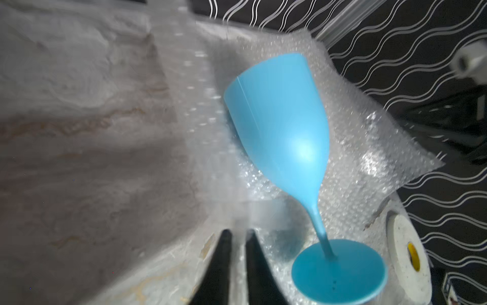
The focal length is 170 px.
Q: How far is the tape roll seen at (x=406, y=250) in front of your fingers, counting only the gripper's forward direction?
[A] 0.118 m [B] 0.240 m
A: [A]
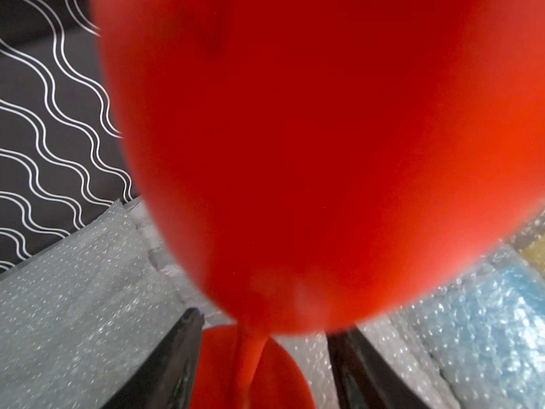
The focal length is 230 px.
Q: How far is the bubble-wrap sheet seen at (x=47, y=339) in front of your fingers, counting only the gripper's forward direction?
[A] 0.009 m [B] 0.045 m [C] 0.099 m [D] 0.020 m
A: [C]
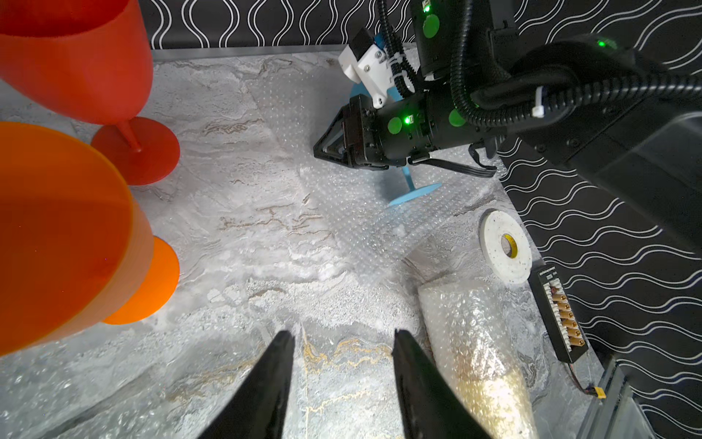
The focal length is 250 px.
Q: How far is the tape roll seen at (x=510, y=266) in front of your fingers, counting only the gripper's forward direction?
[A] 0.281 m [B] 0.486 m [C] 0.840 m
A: [A]
